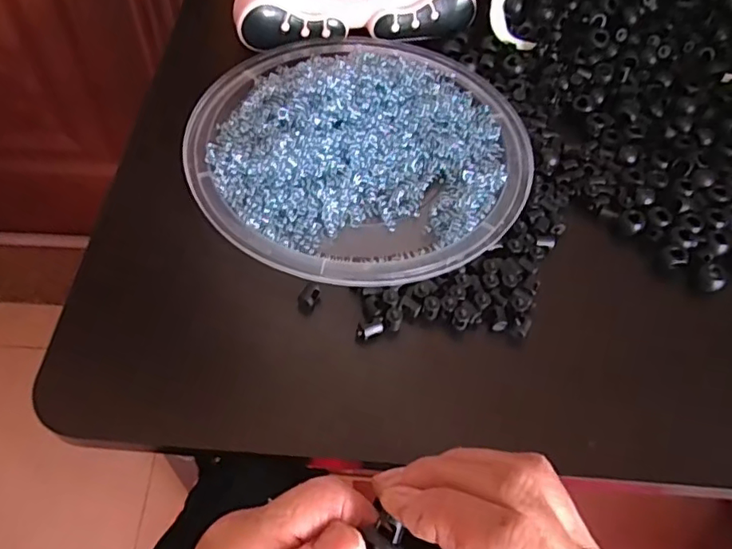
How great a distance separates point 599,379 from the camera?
55.5 cm

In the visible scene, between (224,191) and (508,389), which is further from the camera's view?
(508,389)

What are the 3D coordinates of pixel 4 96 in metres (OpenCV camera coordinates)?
(-0.614, -0.303, 0.952)

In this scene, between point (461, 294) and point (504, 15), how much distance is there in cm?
26.0

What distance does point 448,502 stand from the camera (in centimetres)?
18.8

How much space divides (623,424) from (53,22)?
36.45 inches

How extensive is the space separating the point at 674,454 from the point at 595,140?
268 mm

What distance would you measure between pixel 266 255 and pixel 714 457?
1.277 ft

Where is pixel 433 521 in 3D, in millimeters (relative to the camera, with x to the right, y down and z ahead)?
(21, 77, 183)

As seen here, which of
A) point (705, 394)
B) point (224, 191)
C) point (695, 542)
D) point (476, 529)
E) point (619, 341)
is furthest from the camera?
point (695, 542)

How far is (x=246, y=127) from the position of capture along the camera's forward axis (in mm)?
400

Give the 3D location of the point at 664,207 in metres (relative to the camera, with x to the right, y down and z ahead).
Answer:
(0.199, -0.045, 0.400)

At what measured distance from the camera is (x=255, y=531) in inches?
7.50

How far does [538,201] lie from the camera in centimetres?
39.9

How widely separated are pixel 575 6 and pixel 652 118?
10.9cm

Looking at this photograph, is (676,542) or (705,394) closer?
(705,394)

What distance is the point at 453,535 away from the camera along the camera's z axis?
0.179 metres

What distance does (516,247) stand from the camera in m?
0.372

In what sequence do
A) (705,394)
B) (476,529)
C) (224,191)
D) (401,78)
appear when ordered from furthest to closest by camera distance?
(705,394)
(401,78)
(224,191)
(476,529)

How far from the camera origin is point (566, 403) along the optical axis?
1.856 ft

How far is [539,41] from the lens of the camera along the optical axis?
0.477 meters

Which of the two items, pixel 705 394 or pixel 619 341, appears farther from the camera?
pixel 619 341

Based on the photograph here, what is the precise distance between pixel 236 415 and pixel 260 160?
30.5 centimetres
